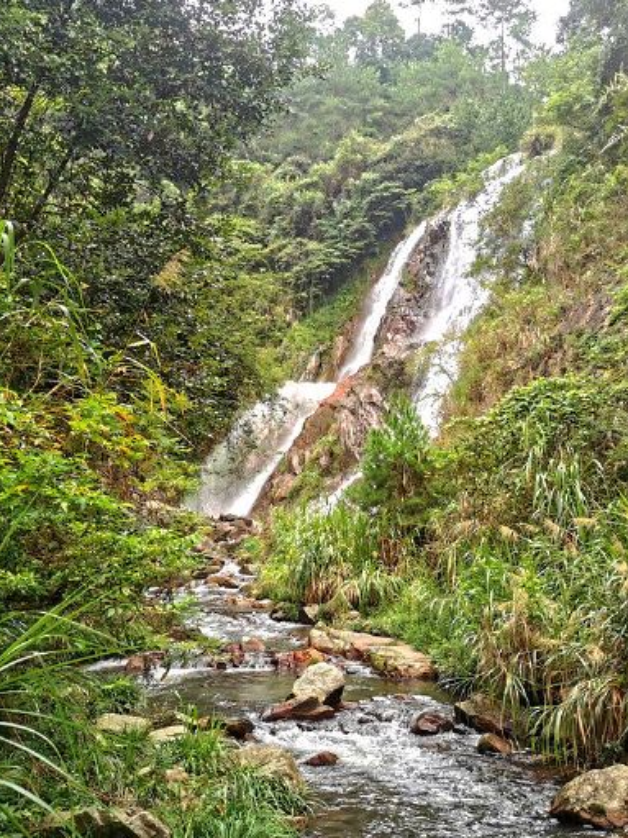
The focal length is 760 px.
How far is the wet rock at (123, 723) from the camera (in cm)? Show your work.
Opposite edges: (95, 721), (151, 727)
Physical span ≈ 32.1 cm
Span in pixels = √((151 − 95)² + (727 − 721)²) = 56 px
Distance from the camera = focal length × physical span ÷ span in pixels = 760 × 32.1 ÷ 56 = 435.6 cm
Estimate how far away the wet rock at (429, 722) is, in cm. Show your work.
Opposite edges: (409, 727), (453, 722)
Physical span ≈ 31.4 cm
Span in pixels = √((453 − 409)² + (727 − 722)²) = 44 px
Distance from the camera = focal length × physical span ÷ span in pixels = 760 × 31.4 ÷ 44 = 542.4 cm
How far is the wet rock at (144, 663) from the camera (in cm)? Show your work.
Opposite edges: (124, 665), (162, 661)
Physical span ≈ 33.7 cm
Span in pixels = √((162 − 124)² + (665 − 661)²) = 38 px
Distance from the camera = focal length × physical span ÷ span in pixels = 760 × 33.7 ÷ 38 = 674.0 cm
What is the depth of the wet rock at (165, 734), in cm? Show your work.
Opposite edges: (149, 739), (187, 729)
Physical span ≈ 23.3 cm
Span in pixels = √((187 − 149)² + (739 − 729)²) = 39 px
Distance from the camera = focal length × physical span ÷ span in pixels = 760 × 23.3 ÷ 39 = 454.1 cm
